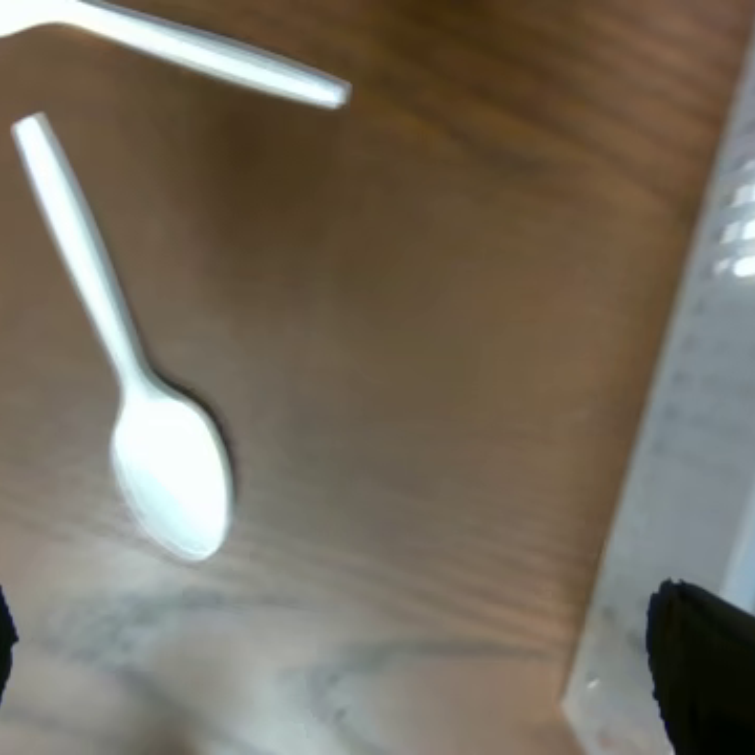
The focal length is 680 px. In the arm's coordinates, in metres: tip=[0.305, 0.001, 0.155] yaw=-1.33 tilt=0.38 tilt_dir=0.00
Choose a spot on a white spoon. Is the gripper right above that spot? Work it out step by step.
White spoon: at (122, 30)
Going straight down, the gripper lands at: (277, 427)
Error right in the image: about -0.056 m
Error up in the image: about 0.144 m
Image right, in the arm's axes = (cos(yaw), sin(yaw)) = (cos(-1.33), sin(-1.33)) = (0.238, -0.971)
Image up, in the arm's axes = (-sin(yaw), cos(yaw)) = (0.971, 0.238)
Move = error right * image right + error up * image up = -0.056 * (0.238, -0.971) + 0.144 * (0.971, 0.238) = (0.126, 0.089) m
New position = tip + move = (0.305, 0.001) + (0.126, 0.089) = (0.431, 0.090) m
Distance to move = sqrt(0.126^2 + 0.089^2) = 0.154 m
Lined up (within 0.02 m)? 0.154 >= 0.02, so no
